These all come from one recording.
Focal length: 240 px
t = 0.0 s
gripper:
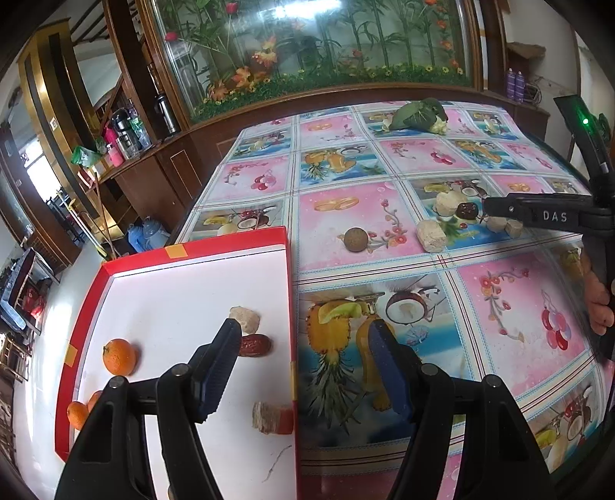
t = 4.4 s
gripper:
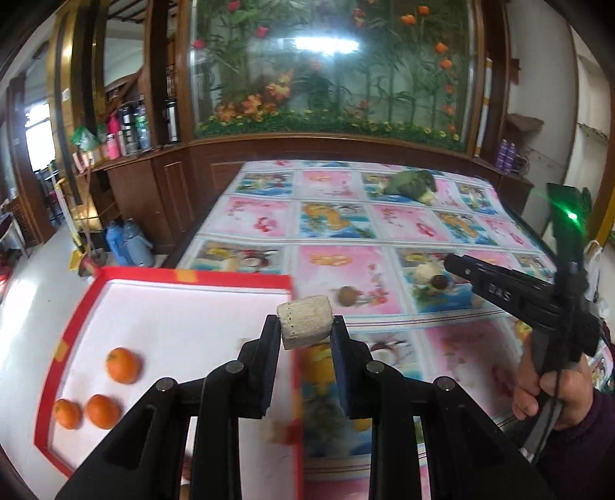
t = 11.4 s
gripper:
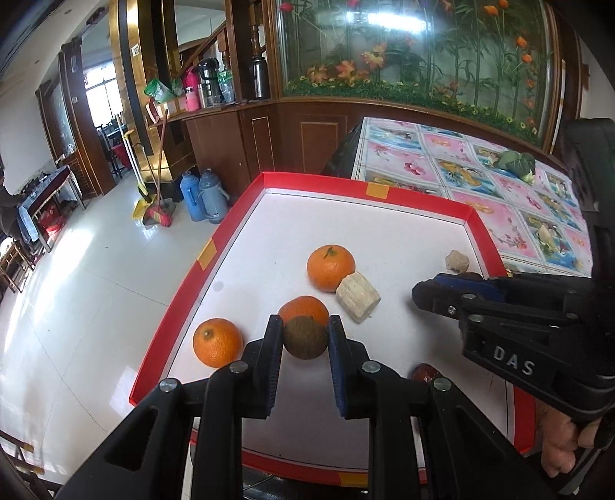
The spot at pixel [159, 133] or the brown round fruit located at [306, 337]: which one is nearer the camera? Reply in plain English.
I'd say the brown round fruit located at [306, 337].

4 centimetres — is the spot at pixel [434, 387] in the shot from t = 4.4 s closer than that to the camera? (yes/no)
No.

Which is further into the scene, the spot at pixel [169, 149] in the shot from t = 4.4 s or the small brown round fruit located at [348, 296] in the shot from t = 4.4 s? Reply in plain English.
The more distant is the spot at pixel [169, 149] in the shot from t = 4.4 s.

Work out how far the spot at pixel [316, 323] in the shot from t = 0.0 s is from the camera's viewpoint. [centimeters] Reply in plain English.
It's about 18.0 centimetres away.

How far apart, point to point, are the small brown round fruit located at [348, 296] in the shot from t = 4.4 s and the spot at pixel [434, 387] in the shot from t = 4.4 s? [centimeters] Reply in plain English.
~21.2 centimetres

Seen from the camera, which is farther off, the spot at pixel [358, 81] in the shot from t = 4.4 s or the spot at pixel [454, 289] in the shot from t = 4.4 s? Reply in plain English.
The spot at pixel [358, 81] in the shot from t = 4.4 s is further away.

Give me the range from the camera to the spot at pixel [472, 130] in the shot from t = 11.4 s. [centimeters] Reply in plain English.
I'd say 93.1 centimetres.

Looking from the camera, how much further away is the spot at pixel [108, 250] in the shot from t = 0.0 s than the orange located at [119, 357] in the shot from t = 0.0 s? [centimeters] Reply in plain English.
The spot at pixel [108, 250] in the shot from t = 0.0 s sits 147.6 centimetres further back.

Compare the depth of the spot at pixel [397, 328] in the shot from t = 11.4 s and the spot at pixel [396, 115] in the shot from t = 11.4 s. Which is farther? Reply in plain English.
The farther one is the spot at pixel [396, 115] in the shot from t = 11.4 s.

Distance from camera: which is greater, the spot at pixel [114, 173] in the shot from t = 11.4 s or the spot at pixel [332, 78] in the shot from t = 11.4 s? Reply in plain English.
The more distant is the spot at pixel [114, 173] in the shot from t = 11.4 s.

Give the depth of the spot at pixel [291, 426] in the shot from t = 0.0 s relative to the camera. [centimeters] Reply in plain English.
Around 11.5 centimetres.

